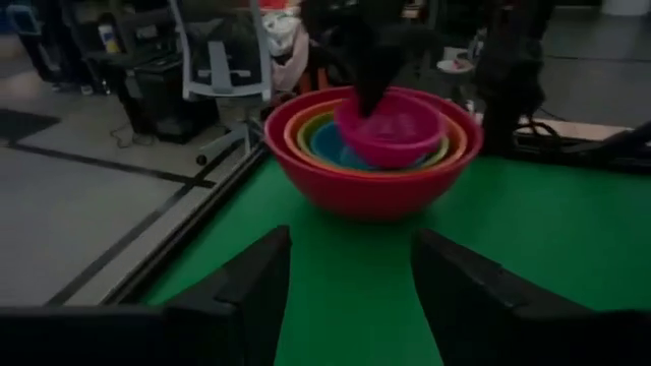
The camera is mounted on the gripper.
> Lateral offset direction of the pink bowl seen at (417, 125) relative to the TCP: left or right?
right
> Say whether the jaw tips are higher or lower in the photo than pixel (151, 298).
Higher.
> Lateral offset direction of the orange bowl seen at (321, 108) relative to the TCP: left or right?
left
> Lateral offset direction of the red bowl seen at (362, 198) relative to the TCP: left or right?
right
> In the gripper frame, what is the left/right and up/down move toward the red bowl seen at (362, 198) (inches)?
right: 1.0, then down: 2.9
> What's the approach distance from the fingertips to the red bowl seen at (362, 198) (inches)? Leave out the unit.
8.6
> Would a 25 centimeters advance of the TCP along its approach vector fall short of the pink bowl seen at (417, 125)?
Yes.
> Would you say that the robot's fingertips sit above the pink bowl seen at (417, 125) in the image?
No.
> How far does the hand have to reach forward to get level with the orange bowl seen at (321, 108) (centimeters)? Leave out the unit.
39.7
